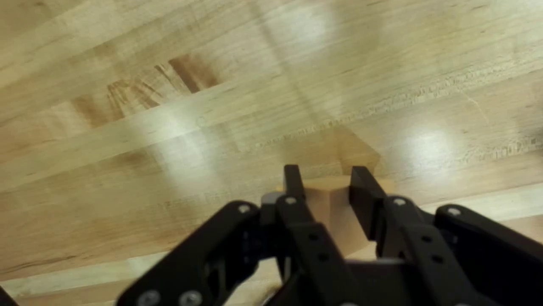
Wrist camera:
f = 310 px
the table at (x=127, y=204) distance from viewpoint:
0.282m
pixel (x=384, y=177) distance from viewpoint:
0.228m
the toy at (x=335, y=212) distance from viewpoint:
0.167m
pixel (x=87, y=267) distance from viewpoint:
0.331m
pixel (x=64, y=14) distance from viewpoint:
0.214m
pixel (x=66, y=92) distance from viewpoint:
0.241m
